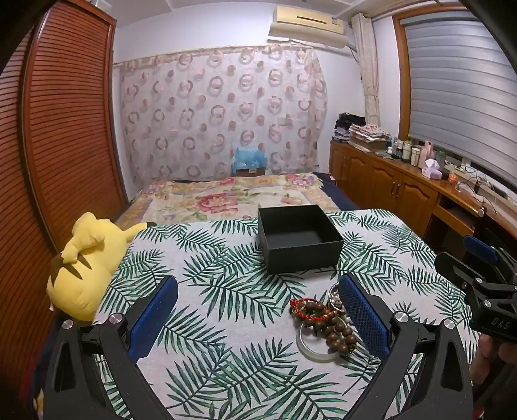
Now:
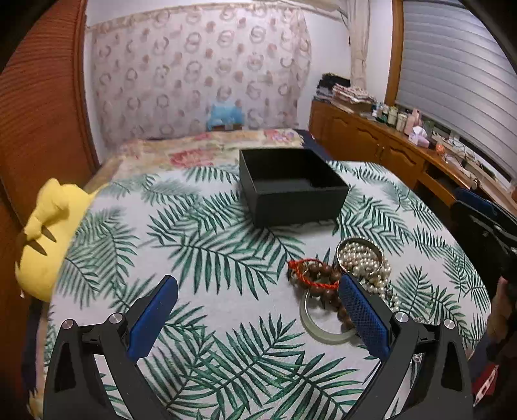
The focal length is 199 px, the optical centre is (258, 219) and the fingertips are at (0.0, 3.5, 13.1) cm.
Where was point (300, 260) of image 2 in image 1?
[300, 299]
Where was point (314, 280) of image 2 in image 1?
[310, 315]
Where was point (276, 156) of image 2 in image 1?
[287, 212]
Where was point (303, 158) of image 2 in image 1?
[310, 214]
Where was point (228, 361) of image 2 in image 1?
[239, 368]
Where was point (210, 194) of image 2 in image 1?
[234, 245]
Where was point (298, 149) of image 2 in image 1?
[305, 206]
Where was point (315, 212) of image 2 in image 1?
[316, 261]
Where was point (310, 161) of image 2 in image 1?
[316, 216]
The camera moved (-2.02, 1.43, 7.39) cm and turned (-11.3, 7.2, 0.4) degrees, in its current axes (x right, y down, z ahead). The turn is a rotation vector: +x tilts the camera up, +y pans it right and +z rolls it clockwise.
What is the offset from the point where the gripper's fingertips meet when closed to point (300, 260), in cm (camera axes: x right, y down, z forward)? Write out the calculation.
In image 1: (300, 299)
Lens distortion: too large to triangulate
Estimated depth ≈ 21.7 cm
Right of the camera ≈ 4.7 cm
Down from the camera ≈ 4.6 cm
From the fingertips = (right, down, depth) - fingertips = (4.7, 4.6, 21.7) - (0.0, 3.5, 13.1) = (4.7, 1.1, 8.6) cm
Would closing now pinch that exact spot? no
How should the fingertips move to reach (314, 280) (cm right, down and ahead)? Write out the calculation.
In image 1: (310, 315)
Lens distortion: too large to triangulate
Estimated depth ≈ 19.6 cm
Right of the camera ≈ 5.8 cm
Down from the camera ≈ 6.4 cm
From the fingertips = (right, down, depth) - fingertips = (5.8, 6.4, 19.6) - (0.0, 3.5, 13.1) = (5.8, 2.9, 6.5) cm
Would closing now pinch that exact spot? no
